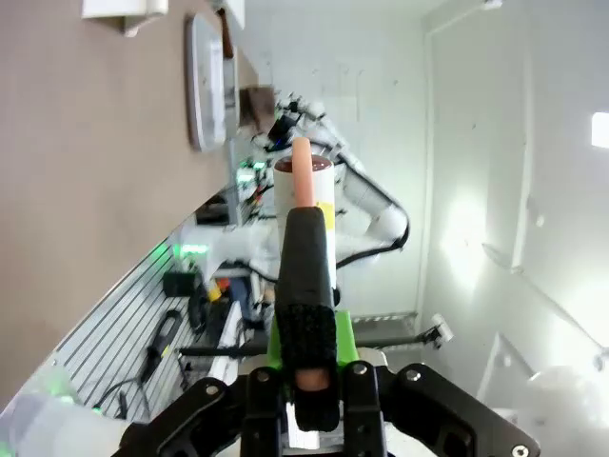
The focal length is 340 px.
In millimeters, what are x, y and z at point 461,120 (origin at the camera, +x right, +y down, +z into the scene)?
(1588, -1327, 3244)

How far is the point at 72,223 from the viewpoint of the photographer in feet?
1.046

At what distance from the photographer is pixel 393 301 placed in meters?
4.724

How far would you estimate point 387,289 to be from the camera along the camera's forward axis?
15.312 ft

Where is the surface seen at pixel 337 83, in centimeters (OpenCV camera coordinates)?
(31.9, -195.9, 383.0)

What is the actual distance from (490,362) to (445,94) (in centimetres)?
290.7

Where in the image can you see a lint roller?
[303, 171]

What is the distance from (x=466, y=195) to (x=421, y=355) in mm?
2108

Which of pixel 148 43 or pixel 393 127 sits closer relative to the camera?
pixel 148 43

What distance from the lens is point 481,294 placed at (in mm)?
2952

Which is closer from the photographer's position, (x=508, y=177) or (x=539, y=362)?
(x=539, y=362)

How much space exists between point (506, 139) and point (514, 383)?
79.24 inches

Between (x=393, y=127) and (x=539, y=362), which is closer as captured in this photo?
(x=539, y=362)

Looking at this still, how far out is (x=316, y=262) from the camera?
0.406ft

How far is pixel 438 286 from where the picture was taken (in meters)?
4.028

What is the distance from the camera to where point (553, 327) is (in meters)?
1.911

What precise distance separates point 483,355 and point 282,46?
13.300 ft

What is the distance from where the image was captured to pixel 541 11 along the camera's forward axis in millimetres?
1657
